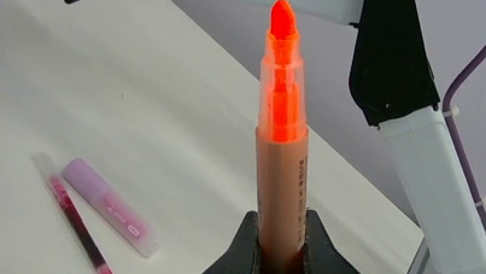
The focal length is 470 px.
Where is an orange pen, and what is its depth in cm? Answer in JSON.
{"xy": [282, 127], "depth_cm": 9.8}
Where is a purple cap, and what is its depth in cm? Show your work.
Position in the image: (83, 179)
Endpoints: (68, 164), (101, 196)
Span in pixels = √((101 − 68)² + (196 − 164)²) = 46 px
Actual span ≈ 4.5 cm
Distance = focal length × actual span ÷ span in pixels = 470 × 4.5 ÷ 46 = 46.0 cm
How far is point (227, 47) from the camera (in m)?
0.91
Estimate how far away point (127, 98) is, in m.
0.59
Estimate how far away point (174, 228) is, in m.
0.48
